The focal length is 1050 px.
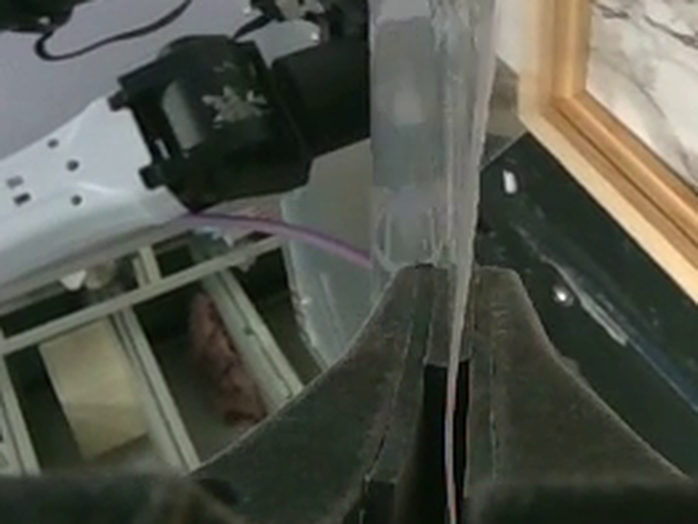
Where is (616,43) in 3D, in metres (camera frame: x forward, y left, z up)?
(0.390, -0.103, 0.084)

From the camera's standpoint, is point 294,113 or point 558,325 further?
point 294,113

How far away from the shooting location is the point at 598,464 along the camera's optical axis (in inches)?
3.11

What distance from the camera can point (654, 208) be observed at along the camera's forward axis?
0.38 metres

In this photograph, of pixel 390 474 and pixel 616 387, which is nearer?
pixel 390 474

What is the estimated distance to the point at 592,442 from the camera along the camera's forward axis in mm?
83

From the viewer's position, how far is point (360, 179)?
0.74m

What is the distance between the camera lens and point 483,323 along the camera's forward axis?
116 millimetres

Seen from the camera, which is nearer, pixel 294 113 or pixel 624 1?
pixel 624 1

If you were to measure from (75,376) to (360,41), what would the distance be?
8.094 ft

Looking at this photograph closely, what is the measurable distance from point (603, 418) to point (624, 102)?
0.33 m

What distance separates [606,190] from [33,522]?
384 millimetres

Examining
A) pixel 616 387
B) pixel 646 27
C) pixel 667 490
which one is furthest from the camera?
pixel 616 387

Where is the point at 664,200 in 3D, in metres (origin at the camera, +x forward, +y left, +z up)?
(0.380, -0.118, 0.022)

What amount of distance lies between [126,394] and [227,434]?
15.28 inches

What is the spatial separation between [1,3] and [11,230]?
0.20 meters

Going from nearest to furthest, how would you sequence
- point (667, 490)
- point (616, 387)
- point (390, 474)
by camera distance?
1. point (667, 490)
2. point (390, 474)
3. point (616, 387)

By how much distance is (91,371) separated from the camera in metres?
2.92

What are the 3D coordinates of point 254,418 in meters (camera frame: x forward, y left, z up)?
(3.093, 0.254, -0.437)

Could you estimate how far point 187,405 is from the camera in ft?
10.35

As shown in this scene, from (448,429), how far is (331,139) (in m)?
0.51

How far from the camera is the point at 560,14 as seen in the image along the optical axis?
0.40 m

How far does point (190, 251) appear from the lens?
118.07 inches
